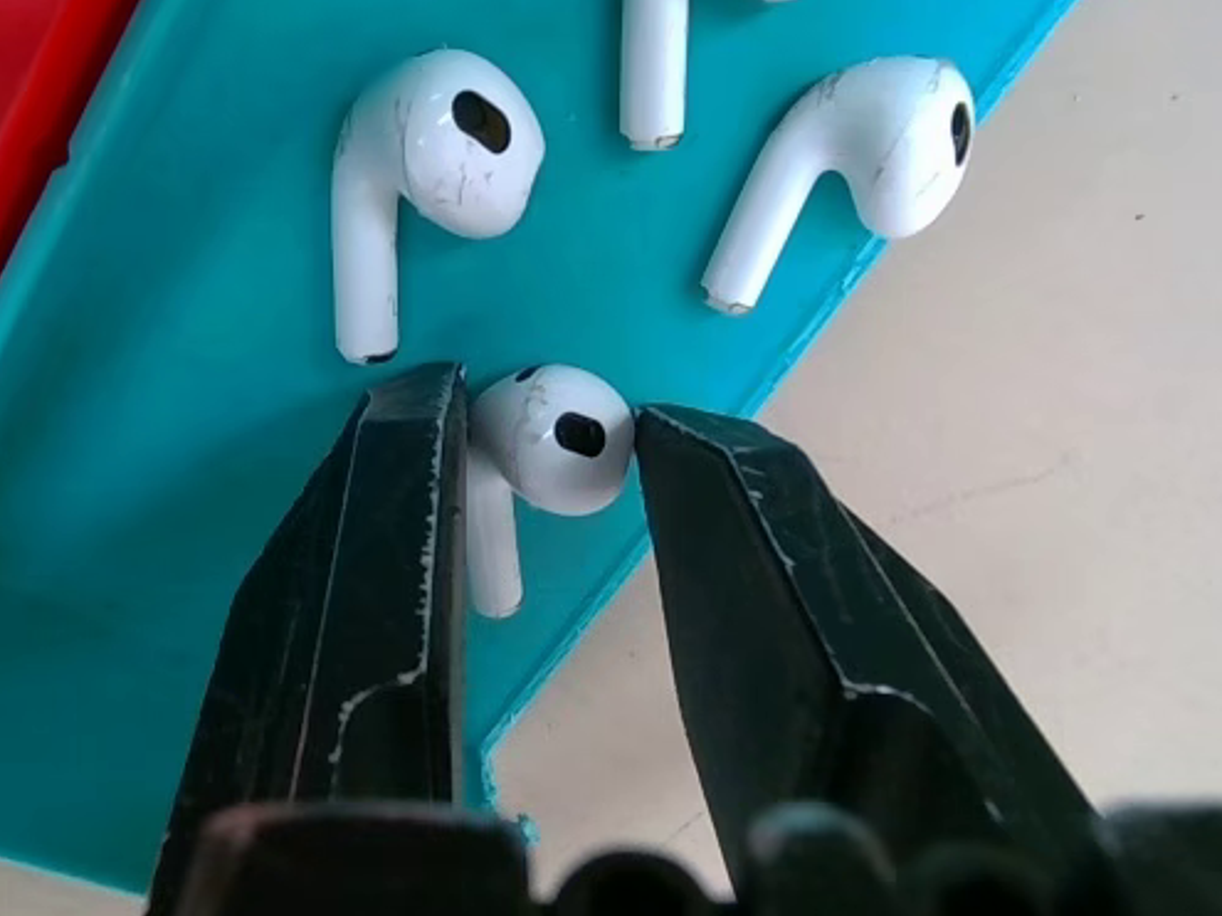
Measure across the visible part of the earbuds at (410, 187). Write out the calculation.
Physical size: about 2.3 cm
Endpoints: (334, 267), (512, 82)
Size in the image = sqrt((512 - 334)^2 + (267 - 82)^2) = 257 px
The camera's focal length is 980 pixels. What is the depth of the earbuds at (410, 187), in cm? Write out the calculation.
Distance = focal length * physical size / size in the image = 980 * 2.3 / 257 = 8.8 cm
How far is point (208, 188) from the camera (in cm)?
8.7
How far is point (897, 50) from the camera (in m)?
0.10
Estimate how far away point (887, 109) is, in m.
0.09
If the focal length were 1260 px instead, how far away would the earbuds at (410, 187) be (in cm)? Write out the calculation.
Distance = focal length * physical size / size in the image = 1260 * 2.3 / 257 = 11.3 cm
